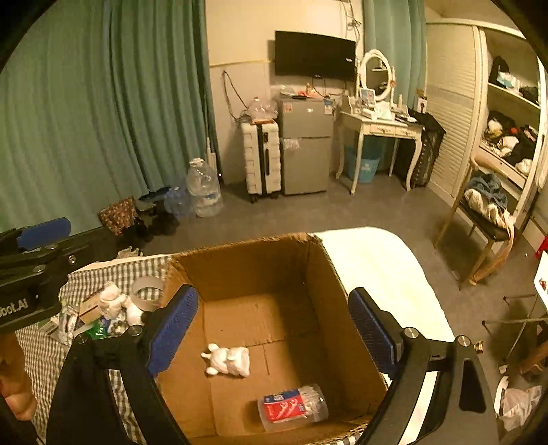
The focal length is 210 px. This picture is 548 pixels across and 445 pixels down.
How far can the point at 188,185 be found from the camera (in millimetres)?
1471

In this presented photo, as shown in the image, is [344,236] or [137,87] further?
[137,87]

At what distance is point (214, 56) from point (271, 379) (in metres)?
2.04

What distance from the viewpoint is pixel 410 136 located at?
57.67 inches

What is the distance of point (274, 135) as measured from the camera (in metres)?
1.43

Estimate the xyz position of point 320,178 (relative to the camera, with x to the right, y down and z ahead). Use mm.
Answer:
(393, -426, 1725)

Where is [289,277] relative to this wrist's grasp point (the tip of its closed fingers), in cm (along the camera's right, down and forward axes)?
(2.5, 4.8, 22.7)

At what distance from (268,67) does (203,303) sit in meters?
1.84

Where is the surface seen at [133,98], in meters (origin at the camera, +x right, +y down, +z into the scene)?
(-1.204, -1.108, 1.233)

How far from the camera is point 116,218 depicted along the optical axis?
133.6cm

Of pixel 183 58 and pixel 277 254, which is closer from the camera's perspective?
pixel 277 254

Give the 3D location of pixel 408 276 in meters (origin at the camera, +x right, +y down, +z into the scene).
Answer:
(0.314, 0.112, 0.410)

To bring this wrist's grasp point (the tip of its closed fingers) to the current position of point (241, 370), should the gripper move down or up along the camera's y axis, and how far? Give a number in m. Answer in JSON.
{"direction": "down", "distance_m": 0.176}

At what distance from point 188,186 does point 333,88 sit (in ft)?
5.02

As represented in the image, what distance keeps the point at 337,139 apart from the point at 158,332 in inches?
83.07

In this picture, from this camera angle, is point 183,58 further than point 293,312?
Yes

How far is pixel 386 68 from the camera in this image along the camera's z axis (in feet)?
4.45

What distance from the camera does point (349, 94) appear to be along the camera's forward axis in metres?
1.59

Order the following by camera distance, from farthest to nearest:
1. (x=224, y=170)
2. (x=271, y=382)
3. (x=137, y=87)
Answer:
(x=224, y=170) > (x=137, y=87) > (x=271, y=382)

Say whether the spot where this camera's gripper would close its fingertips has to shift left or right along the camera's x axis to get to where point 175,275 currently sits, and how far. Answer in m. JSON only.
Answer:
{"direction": "left", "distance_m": 0.144}

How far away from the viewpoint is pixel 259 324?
341mm

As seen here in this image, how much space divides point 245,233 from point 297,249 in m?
1.14

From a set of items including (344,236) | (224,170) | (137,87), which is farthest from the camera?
(224,170)

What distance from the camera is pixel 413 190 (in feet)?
6.04

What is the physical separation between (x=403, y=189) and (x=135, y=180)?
2695 mm

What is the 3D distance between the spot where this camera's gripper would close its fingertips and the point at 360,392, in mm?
210

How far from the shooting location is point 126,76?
1065 millimetres
